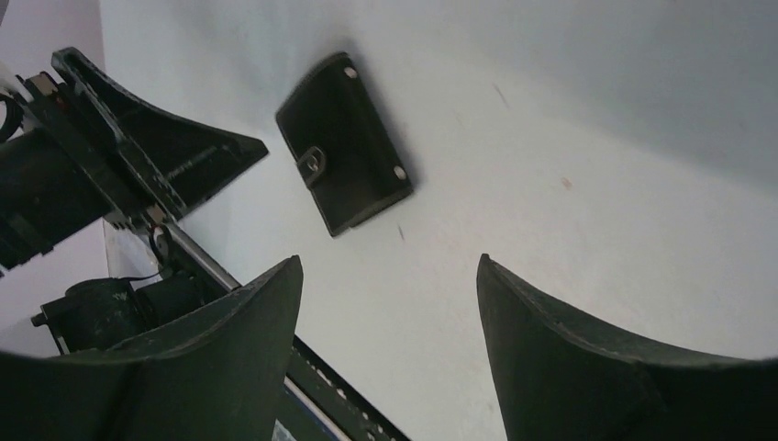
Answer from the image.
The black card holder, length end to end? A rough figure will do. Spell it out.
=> one hundred five millimetres
